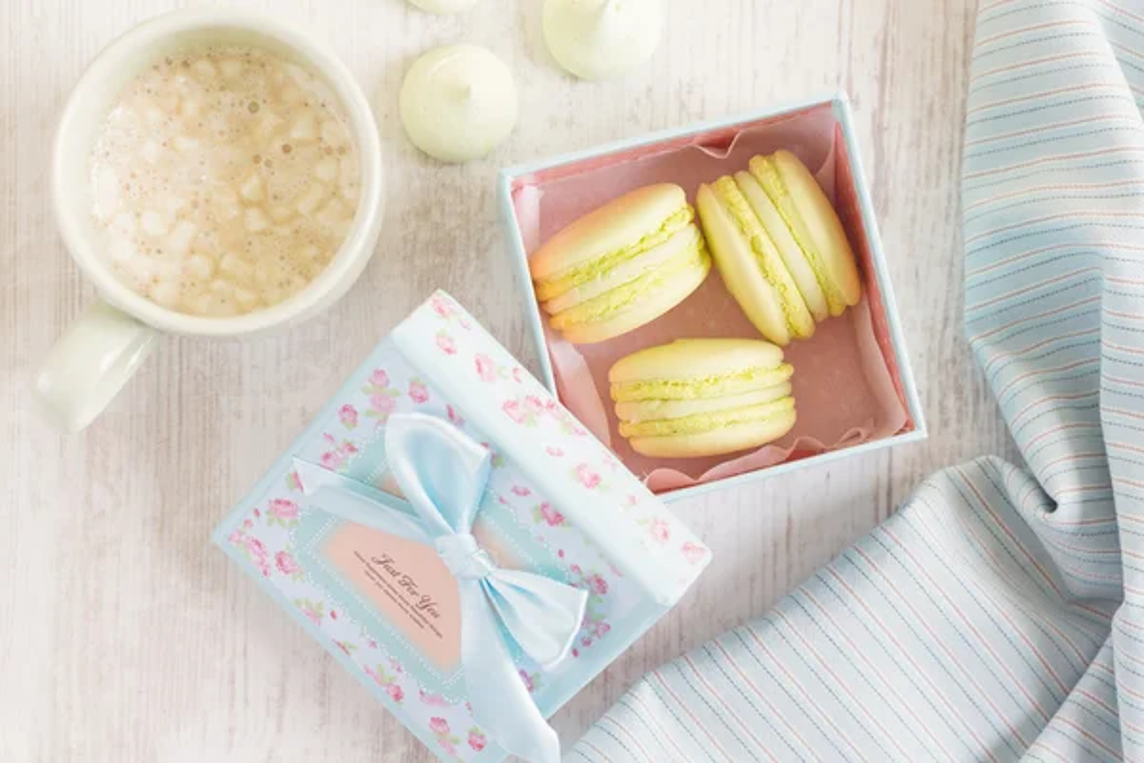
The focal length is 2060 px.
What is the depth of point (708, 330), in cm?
57.2
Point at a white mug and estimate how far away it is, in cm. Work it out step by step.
Location: (71, 195)
Edge pixels: (60, 420), (288, 27)
Size in pixels = √((288 − 60)² + (420 − 27)²) = 454 px
Real size ≈ 11.1 cm
Distance = focal length × real size / size in pixels = 2060 × 11.1 / 454 = 50.4 cm
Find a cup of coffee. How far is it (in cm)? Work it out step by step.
Location: (204, 191)
Edge pixels: (56, 416), (307, 39)
Size in pixels = √((307 − 56)² + (416 − 39)²) = 453 px
Real size ≈ 11.4 cm
Distance = focal length × real size / size in pixels = 2060 × 11.4 / 453 = 51.8 cm
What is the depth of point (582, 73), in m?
0.569
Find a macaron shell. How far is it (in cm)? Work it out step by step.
Location: (698, 405)
Edge pixels: (616, 414), (790, 391)
Size in pixels = √((790 − 616)² + (414 − 391)²) = 176 px
Real size ≈ 4.7 cm
Distance = focal length × real size / size in pixels = 2060 × 4.7 / 176 = 55.0 cm
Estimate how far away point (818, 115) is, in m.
0.548
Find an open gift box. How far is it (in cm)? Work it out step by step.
Location: (824, 363)
Edge pixels: (542, 161), (916, 439)
Size in pixels = √((916 − 542)² + (439 − 161)²) = 466 px
Real size ≈ 12.8 cm
Distance = focal length × real size / size in pixels = 2060 × 12.8 / 466 = 56.6 cm
